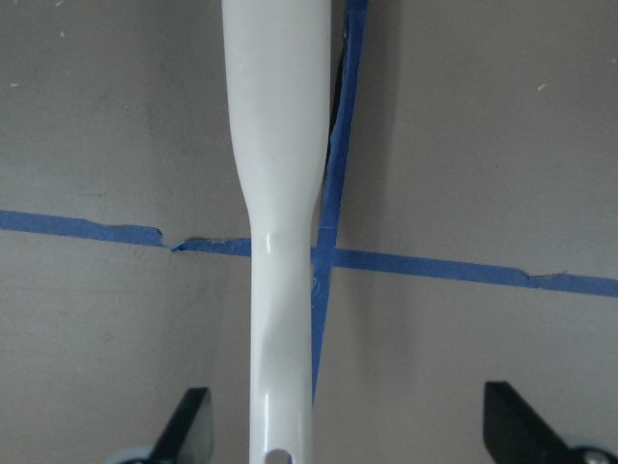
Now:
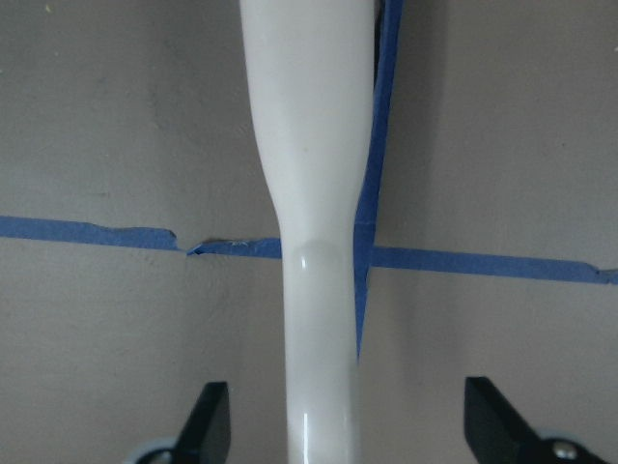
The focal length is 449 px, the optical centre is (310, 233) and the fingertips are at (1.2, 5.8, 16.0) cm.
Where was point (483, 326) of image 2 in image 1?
[431, 323]
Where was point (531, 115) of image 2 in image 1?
[470, 140]
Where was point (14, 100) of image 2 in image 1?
[27, 110]
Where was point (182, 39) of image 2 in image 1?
[176, 65]
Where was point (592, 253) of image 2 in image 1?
[523, 261]
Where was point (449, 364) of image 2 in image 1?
[401, 358]
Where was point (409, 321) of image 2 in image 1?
[366, 317]
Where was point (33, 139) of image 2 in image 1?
[41, 144]
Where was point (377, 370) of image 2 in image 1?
[336, 363]
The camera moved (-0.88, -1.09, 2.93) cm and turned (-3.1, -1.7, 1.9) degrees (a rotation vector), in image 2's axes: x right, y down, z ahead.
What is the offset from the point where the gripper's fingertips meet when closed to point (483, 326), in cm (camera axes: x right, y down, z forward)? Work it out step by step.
Same point in image 1: (431, 323)
Lens distortion: small
Corrected for the turn = (431, 323) rotated by (3.1, 1.7, -1.9) degrees = (447, 294)
Shift in x = 447 - 483 = -36 px
Pixels from centre = 447 - 310 = 137 px
Depth = (focal length × move right - pixels from centre × move ahead) / shift = (449 × (-0.88) - 137 × 2.93) / (-36) = (-395.12 - 401.41) / (-36) = -796.53 / (-36) = 22.1 cm
Right of the camera = (x - centre x) × depth / focal length = (483 - 310) × 22.1 / 449 = 8.5 cm
Down from the camera = (y - centre y) × depth / focal length = (326 - 233) × 22.1 / 449 = 4.6 cm
Offset = (right, down, depth) - fingertips = (8.5, 4.6, 22.1) - (1.2, 5.8, 16.0) = (7.3, -1.2, 6.1) cm
Between the fingers? no
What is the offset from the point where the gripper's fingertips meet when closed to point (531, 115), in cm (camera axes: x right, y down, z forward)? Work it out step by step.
Same point in image 1: (470, 140)
Lens distortion: small
Corrected for the turn = (470, 140) rotated by (3.1, 1.7, -1.9) degrees = (484, 108)
Shift in x = 484 - 531 = -47 px
Pixels from centre = 484 - 310 = 174 px
Depth = (focal length × move right - pixels from centre × move ahead) / shift = (449 × (-0.88) - 174 × 2.93) / (-47) = (-395.12 - 509.82) / (-47) = -904.94 / (-47) = 19.3 cm
Right of the camera = (x - centre x) × depth / focal length = (531 - 310) × 19.3 / 449 = 9.5 cm
Down from the camera = (y - centre y) × depth / focal length = (115 - 233) × 19.3 / 449 = -5.1 cm
Offset = (right, down, depth) - fingertips = (9.5, -5.1, 19.3) - (1.2, 5.8, 16.0) = (8.3, -10.9, 3.3) cm
Between the fingers? no
